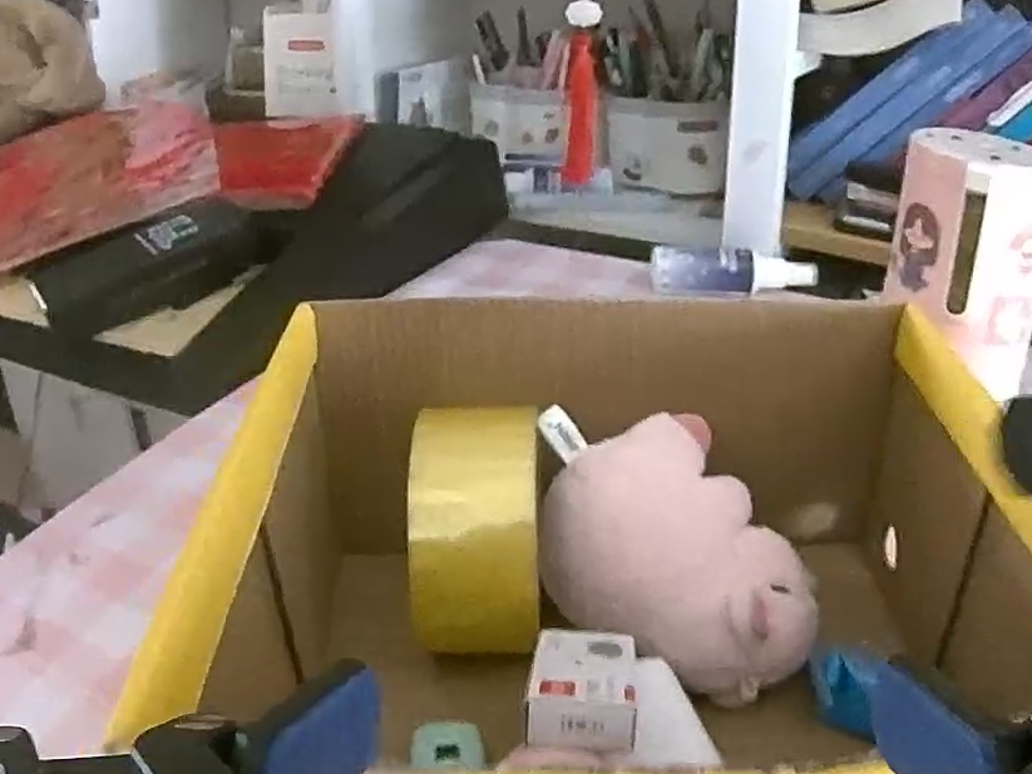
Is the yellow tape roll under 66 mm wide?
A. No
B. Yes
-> B. Yes
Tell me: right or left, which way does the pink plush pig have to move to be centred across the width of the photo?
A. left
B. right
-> A. left
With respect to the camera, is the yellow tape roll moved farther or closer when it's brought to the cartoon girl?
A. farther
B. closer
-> A. farther
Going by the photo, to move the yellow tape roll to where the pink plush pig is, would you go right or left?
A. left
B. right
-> B. right
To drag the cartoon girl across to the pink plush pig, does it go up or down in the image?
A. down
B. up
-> A. down
